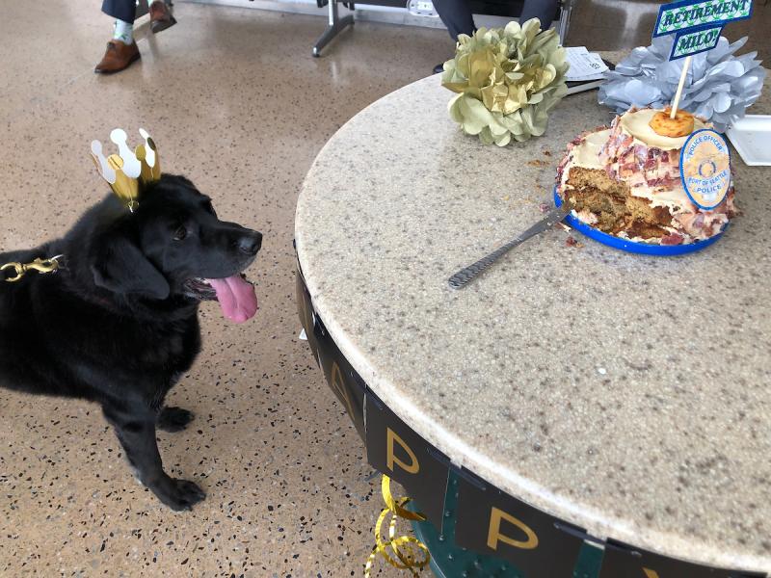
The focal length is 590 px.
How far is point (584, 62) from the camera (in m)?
1.33
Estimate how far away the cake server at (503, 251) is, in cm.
89.0
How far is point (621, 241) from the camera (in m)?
0.89
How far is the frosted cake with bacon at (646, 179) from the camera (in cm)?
87.7
